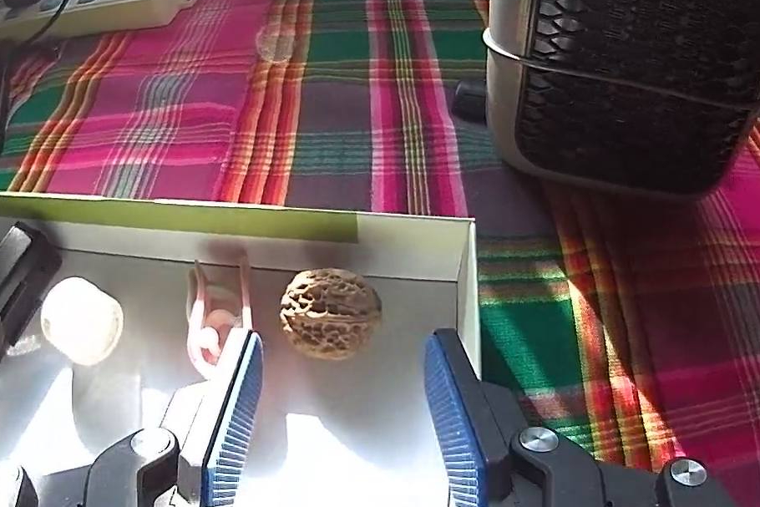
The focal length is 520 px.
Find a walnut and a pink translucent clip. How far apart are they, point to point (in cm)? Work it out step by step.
Walnut: at (330, 307), depth ≈ 15.4 cm
Pink translucent clip: at (209, 322), depth ≈ 16.3 cm
Offset in the image plane ≈ 4.1 cm
Depth offset = 16.3 − 15.4 = 0.9 cm
Straight-line distance = √(offset in the image plane² + depth offset²) = √(4.1² + 0.9²) = 4.2 cm
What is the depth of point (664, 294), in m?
0.173
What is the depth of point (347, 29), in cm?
31.3
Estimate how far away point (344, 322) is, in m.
0.153
